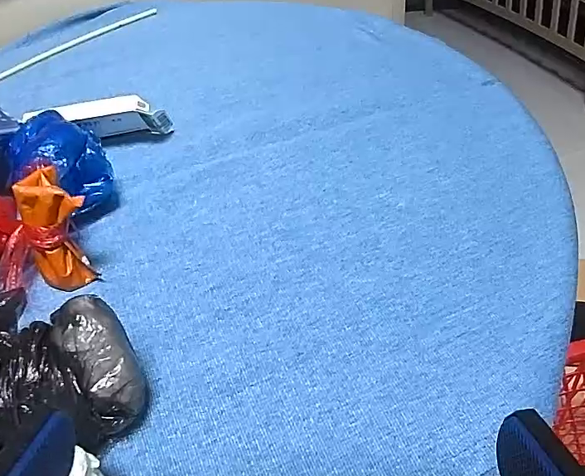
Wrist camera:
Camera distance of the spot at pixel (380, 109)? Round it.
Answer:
It's about 16 inches away.
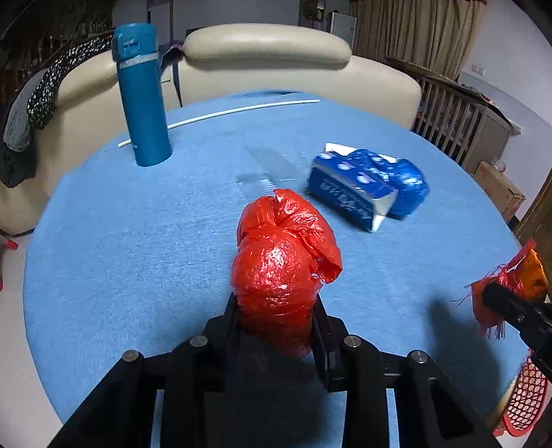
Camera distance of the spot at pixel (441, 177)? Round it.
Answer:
It's about 14 inches away.
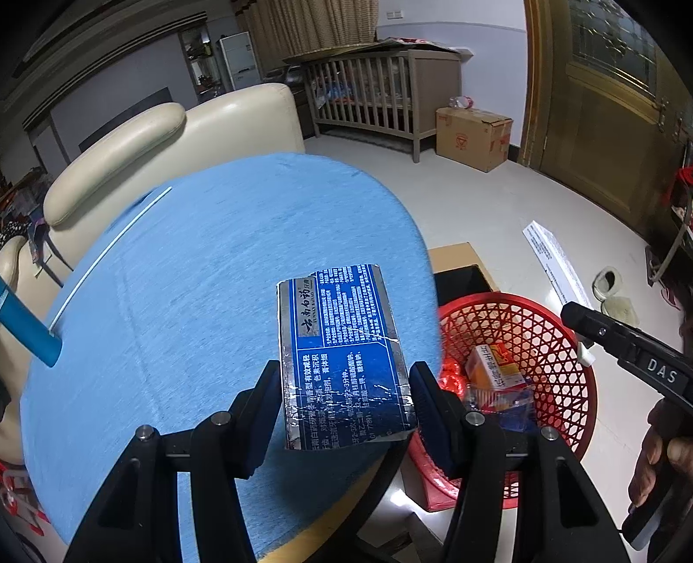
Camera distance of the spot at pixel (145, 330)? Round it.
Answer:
It's about 10 inches away.
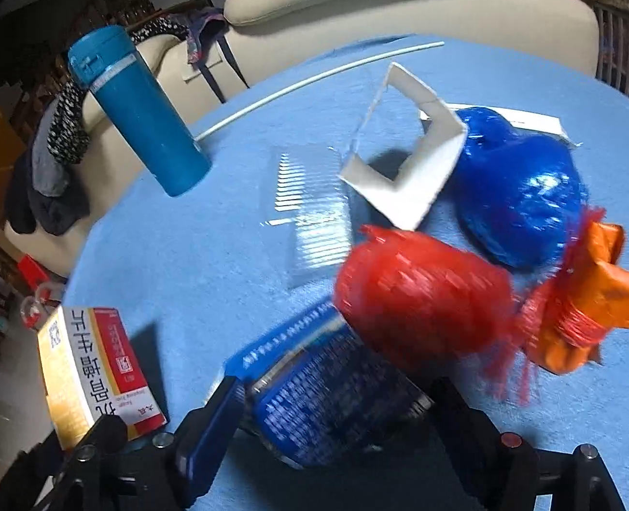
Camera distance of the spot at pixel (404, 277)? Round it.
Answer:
It's about 4 inches away.
